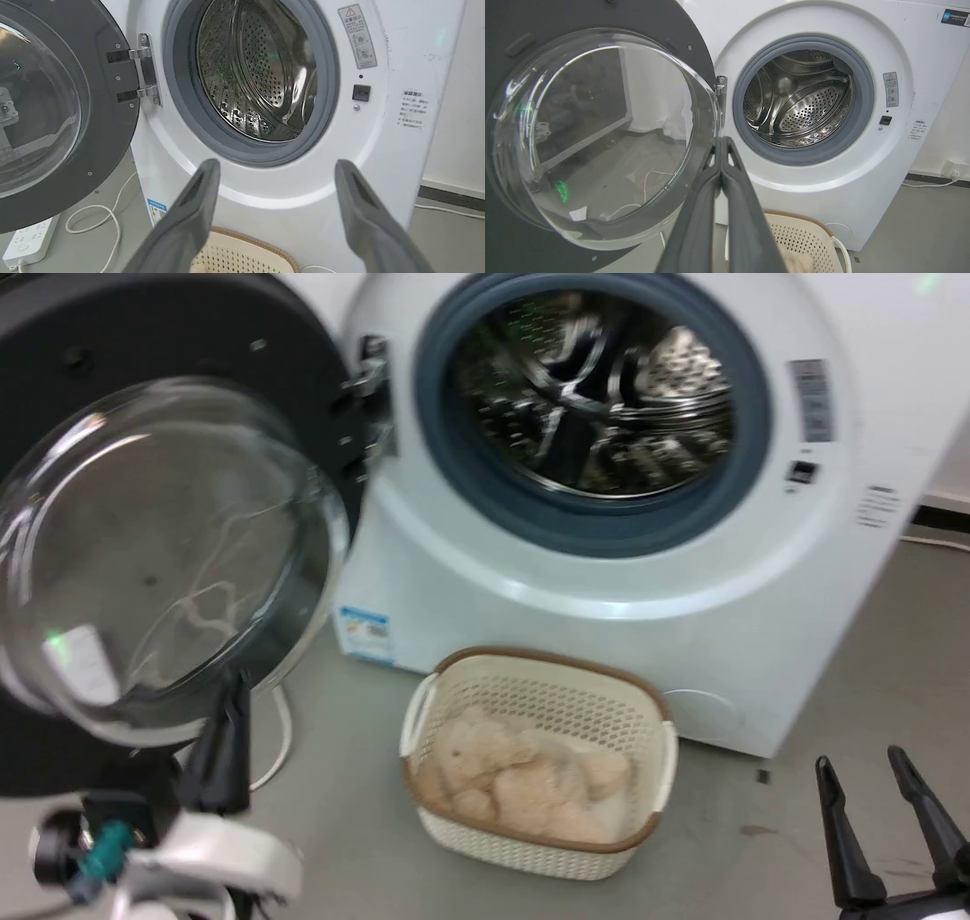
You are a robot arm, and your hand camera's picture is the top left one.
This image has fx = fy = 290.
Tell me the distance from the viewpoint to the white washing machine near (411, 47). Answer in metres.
Around 0.319 m.
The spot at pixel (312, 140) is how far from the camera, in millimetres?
Around 454 mm.
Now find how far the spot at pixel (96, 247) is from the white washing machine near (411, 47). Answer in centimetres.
88.6 cm or so.
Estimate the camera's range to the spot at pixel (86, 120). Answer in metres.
The depth is 0.539 m.
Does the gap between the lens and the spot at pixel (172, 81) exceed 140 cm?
no
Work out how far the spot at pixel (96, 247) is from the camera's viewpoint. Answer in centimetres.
The depth is 82.2 cm.
